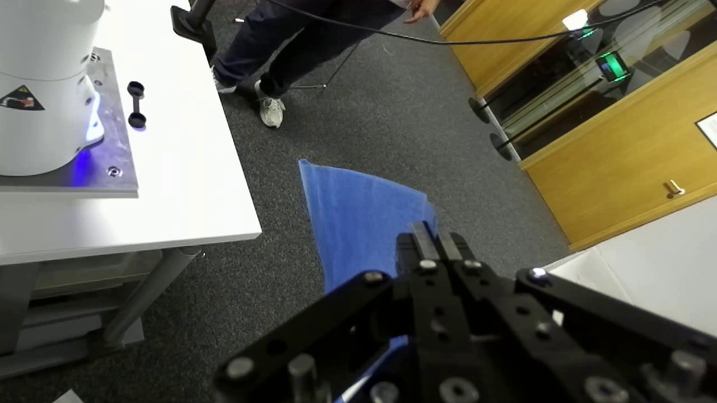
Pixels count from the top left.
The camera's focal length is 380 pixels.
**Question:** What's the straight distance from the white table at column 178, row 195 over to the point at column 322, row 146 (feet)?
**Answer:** 5.2

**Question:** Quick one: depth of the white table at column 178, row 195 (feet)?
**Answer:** 1.8

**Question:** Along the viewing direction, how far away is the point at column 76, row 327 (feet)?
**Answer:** 3.2

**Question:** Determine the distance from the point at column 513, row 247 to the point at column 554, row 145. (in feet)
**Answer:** 5.1

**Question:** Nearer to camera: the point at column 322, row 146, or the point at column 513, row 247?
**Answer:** point at column 322, row 146

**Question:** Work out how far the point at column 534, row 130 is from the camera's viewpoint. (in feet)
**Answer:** 13.6

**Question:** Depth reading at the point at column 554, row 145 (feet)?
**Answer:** 12.9

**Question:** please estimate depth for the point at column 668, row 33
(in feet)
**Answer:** 11.0

